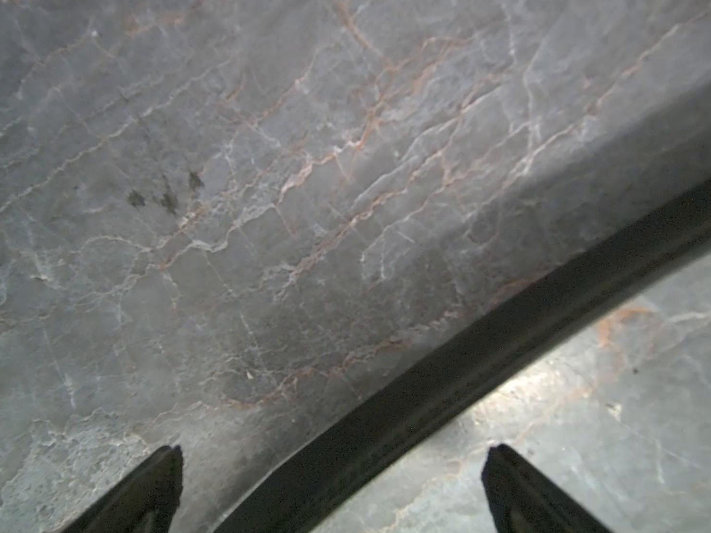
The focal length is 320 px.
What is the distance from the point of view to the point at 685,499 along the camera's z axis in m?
0.118

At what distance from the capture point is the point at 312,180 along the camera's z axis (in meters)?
0.104

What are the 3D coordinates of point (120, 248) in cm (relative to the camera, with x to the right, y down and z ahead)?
(-8.1, -0.6, 10.5)

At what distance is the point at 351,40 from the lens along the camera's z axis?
0.099 meters

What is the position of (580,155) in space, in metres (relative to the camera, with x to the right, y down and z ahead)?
(0.068, -0.031, 0.104)

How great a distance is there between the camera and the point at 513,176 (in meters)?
0.104

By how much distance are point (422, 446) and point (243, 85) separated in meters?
0.128

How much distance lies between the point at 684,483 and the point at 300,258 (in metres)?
0.149

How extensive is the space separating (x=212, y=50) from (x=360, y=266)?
7.8cm

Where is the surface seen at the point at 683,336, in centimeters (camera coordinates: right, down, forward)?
(10.4, 2.1, 11.1)

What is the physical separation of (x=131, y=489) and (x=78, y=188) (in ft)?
0.299

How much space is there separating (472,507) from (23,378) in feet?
0.563

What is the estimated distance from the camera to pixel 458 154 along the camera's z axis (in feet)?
0.339

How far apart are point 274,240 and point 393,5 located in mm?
75

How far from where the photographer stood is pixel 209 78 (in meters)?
0.099

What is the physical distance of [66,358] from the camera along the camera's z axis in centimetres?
11.0

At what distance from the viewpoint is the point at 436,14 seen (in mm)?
99

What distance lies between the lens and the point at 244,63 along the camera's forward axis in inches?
3.91
